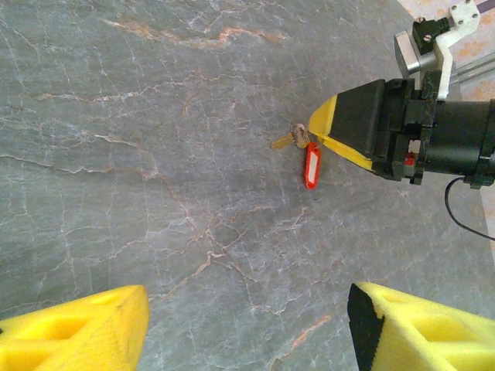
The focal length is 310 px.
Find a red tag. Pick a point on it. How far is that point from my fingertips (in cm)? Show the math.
Where the fingertips would meet: at (247, 298), depth ≈ 9.4 cm
Red tag: at (313, 158), depth ≈ 28.7 cm
Ahead = object depth - fingertip depth = 28.7 - 9.4 = 19.3 cm
Right of the fingertips ≈ 6.5 cm
Down from the fingertips ≈ -6.1 cm
Straight-line distance = √(ahead² + right² + down²) = √(19.3² + 6.5² + (-6.1)²) = 21.3 cm
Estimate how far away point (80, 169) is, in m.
0.168
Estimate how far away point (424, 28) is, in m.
0.240
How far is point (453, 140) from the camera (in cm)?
21.2
